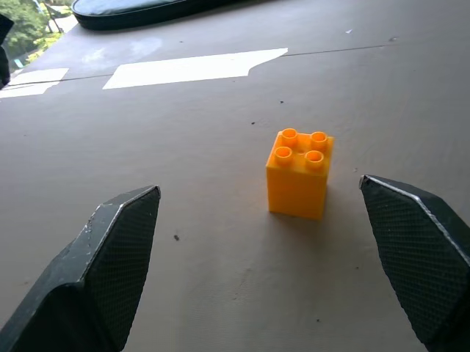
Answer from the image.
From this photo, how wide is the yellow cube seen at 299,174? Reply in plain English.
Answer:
I'd estimate 2.9 centimetres.
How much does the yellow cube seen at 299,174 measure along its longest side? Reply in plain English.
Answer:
It's about 4.3 centimetres long.
